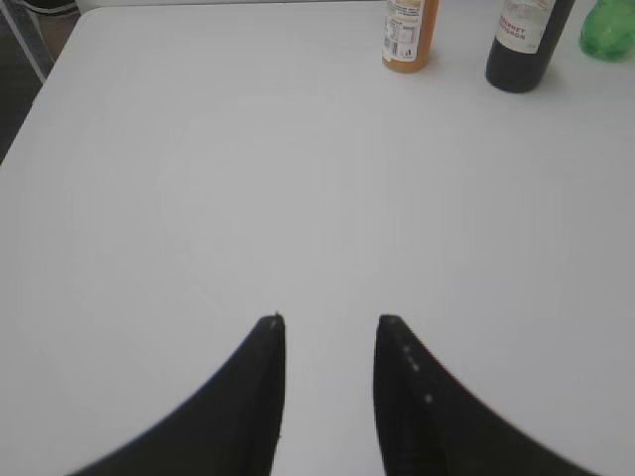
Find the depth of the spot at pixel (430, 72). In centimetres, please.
Approx. 54.4 centimetres.
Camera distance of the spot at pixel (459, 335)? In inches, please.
Approx. 13.6 inches.
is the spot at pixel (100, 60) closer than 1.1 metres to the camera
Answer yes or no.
Yes.
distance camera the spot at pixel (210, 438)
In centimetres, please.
Approx. 6.9 centimetres.
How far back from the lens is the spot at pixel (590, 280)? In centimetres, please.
Approx. 37.5 centimetres.
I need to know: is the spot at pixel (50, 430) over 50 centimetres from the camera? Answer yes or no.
No.
